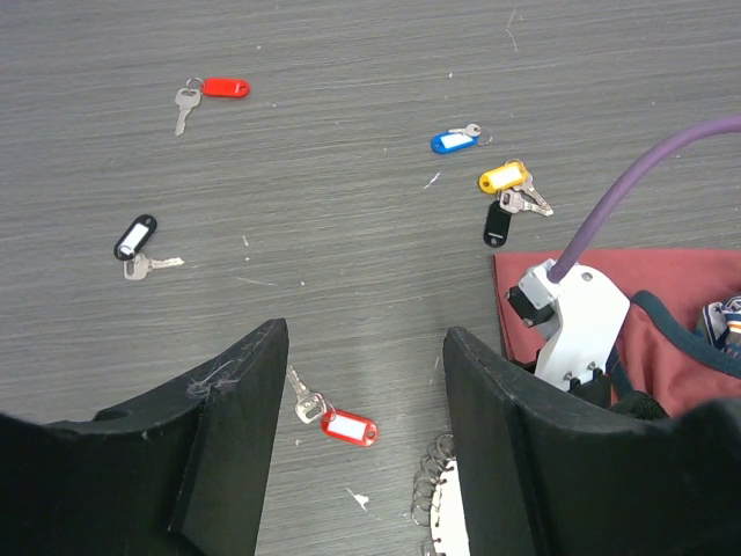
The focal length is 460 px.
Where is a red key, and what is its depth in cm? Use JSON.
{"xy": [233, 87], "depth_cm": 45.2}
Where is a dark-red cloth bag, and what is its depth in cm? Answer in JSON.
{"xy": [690, 278], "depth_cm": 41.7}
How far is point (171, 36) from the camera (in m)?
0.472
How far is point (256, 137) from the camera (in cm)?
44.5
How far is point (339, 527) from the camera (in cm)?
36.1
